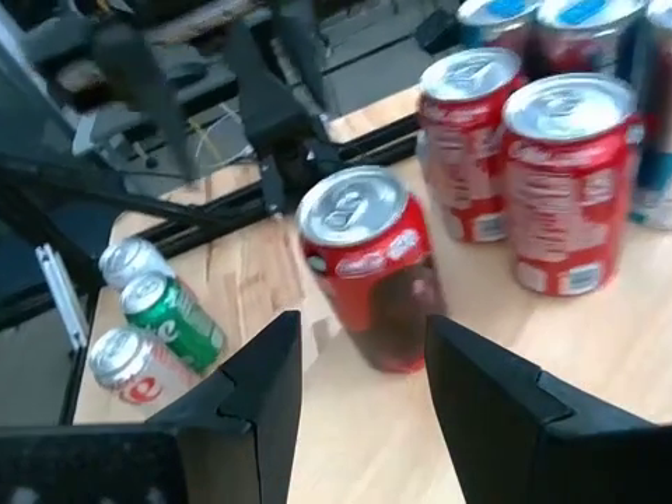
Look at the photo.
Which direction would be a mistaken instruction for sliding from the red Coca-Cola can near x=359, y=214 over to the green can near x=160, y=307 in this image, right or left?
right
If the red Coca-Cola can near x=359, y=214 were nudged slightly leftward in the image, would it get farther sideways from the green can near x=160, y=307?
no
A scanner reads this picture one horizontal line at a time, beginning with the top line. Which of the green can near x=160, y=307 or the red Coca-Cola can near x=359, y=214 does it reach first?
the red Coca-Cola can
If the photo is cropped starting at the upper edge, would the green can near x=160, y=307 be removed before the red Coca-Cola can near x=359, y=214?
no
